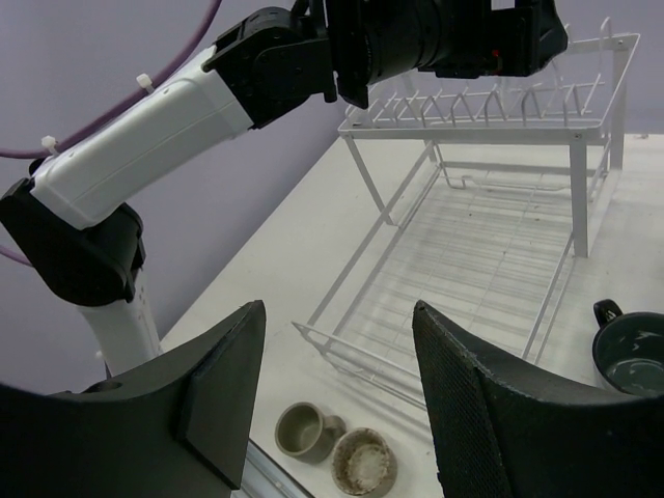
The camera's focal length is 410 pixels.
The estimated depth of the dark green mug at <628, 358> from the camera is 413 millimeters.
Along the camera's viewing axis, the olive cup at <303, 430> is 536 millimeters out.
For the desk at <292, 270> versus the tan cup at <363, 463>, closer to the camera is the tan cup.
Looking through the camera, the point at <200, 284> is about 910 millimeters away.
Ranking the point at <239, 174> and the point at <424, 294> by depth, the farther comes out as the point at <239, 174>.
